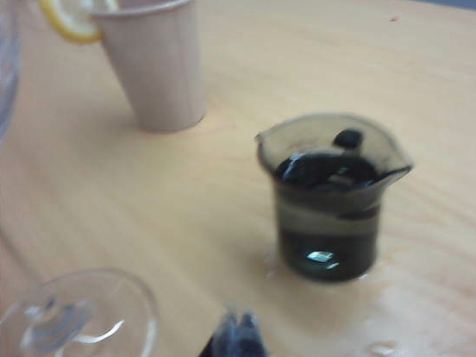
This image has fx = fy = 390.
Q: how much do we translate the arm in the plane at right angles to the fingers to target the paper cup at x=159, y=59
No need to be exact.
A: 0.07 m left; 0.01 m up
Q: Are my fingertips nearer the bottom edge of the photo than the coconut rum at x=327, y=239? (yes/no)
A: Yes
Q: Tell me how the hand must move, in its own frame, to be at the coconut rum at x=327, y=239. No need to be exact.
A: 0.03 m right; 0.03 m down; 0.07 m forward
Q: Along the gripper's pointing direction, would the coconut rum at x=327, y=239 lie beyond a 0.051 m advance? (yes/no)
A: Yes
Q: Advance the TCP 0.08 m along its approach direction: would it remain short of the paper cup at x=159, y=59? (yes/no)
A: Yes
